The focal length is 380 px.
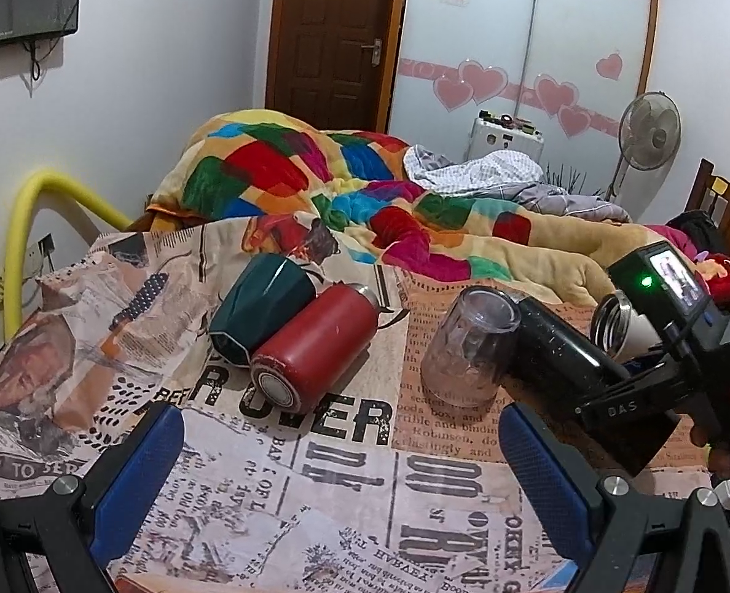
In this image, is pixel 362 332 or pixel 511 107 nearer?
pixel 362 332

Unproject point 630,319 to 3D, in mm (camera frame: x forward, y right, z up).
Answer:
(309, 266, -23)

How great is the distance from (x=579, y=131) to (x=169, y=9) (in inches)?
90.77

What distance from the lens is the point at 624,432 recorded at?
0.785 ft

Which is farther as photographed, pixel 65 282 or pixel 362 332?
pixel 65 282

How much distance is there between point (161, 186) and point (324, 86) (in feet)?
7.08

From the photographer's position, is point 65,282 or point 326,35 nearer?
point 65,282

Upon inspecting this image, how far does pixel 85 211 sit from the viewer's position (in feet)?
3.68

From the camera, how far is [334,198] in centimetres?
84.7

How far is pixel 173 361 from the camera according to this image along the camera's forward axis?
440mm

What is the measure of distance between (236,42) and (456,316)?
2582 millimetres

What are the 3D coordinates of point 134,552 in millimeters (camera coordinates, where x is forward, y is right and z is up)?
(170, -147, -168)

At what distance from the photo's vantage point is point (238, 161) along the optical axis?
692 millimetres

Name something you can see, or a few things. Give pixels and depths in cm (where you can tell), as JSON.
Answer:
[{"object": "fan", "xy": [647, 135], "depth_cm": 131.4}, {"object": "red flask", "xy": [315, 345], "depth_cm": 27.6}, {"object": "dark green cup", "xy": [260, 306], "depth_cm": 29.6}, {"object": "clear glass cup", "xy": [470, 349]}, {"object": "colourful blanket", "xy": [340, 178], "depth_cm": 92.3}, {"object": "yellow tube", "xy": [27, 222], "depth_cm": 78.7}]

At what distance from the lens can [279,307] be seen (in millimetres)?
301

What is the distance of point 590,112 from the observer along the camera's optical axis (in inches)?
69.37

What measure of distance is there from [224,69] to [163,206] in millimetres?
1811

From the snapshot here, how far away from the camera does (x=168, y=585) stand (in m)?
0.16
